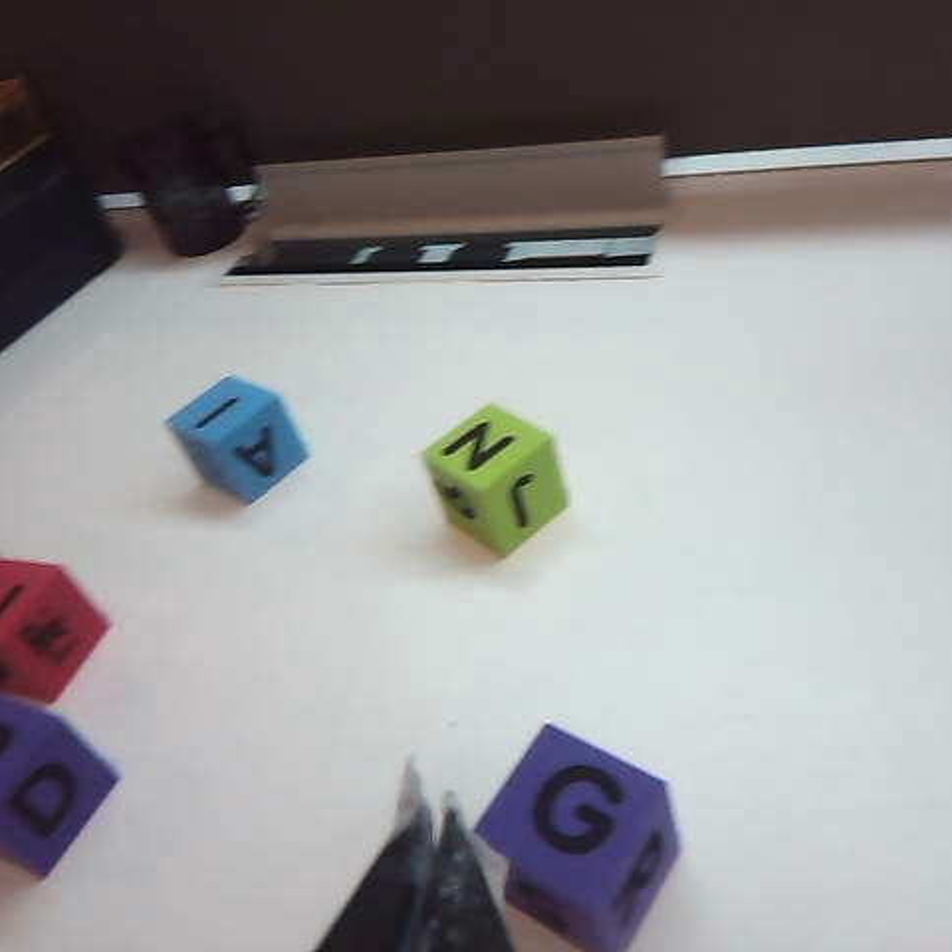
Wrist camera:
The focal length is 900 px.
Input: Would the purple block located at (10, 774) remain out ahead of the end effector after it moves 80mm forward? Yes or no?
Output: yes
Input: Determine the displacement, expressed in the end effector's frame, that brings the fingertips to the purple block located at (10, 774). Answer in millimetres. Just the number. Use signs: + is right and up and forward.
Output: (-201, -216, 184)
